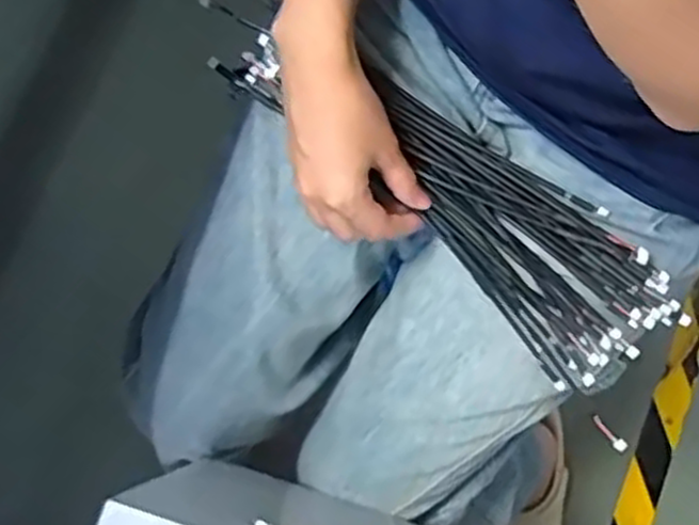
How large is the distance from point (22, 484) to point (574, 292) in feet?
2.663

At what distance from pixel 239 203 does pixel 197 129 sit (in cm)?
63.9

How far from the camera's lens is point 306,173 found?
0.459 meters

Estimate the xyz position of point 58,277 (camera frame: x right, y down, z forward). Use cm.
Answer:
(-37.0, 1.6, 109.0)

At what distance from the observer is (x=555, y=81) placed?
0.434 meters

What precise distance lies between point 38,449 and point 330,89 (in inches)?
31.74

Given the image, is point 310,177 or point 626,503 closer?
point 310,177

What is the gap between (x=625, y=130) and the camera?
45.4cm

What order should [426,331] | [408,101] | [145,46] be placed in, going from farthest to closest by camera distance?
[145,46], [426,331], [408,101]

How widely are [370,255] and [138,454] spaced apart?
2.198 ft

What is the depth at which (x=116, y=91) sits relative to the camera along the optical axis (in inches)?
41.90

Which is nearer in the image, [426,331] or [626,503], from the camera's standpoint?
[426,331]

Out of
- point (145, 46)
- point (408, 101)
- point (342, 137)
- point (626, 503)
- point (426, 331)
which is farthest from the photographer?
point (145, 46)

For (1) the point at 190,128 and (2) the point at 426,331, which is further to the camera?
(1) the point at 190,128

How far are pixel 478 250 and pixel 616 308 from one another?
92 mm

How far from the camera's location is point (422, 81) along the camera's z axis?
502 mm

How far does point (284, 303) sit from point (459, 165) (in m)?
0.147

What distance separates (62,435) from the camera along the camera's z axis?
42.59 inches

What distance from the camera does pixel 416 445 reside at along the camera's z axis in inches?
21.71

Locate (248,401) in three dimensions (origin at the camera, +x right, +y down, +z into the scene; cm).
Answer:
(-6.5, 9.0, 55.3)

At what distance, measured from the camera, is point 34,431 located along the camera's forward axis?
1069 mm

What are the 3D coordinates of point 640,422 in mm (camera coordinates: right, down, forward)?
(357, 194, 977)

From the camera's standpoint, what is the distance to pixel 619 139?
1.498 ft
